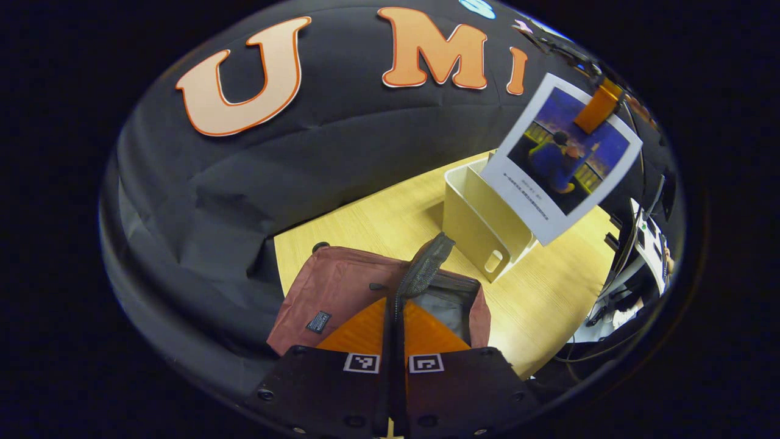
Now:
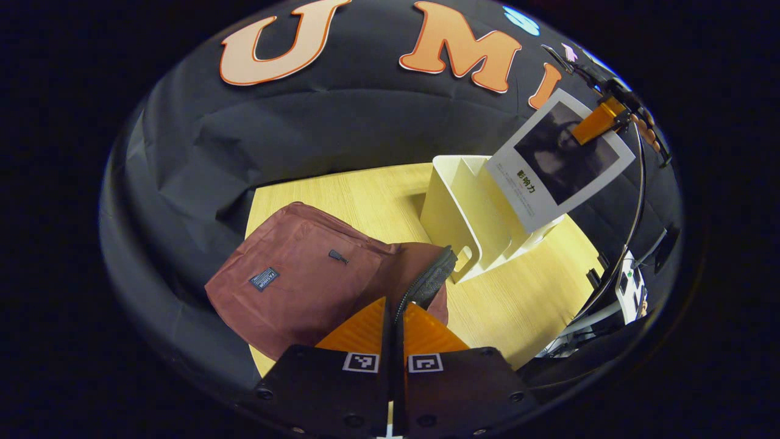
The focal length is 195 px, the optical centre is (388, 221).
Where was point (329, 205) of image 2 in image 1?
[353, 238]
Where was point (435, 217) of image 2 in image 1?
[457, 228]
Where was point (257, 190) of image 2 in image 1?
[275, 238]
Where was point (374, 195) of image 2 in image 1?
[393, 217]
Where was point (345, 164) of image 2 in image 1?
[355, 193]
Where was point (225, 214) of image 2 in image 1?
[253, 270]
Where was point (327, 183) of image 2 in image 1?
[343, 217]
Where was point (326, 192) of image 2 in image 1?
[346, 226]
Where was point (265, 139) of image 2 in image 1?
[270, 188]
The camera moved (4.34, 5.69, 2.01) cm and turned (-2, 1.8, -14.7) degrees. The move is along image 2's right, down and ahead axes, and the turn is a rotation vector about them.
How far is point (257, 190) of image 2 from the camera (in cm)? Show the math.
Match in image 1: (275, 238)
Lens distortion: too large to triangulate
Depth by eye: about 54.9 cm
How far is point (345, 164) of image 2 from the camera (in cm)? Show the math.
Match in image 1: (355, 193)
Lens distortion: too large to triangulate
Depth by eye: about 59.7 cm
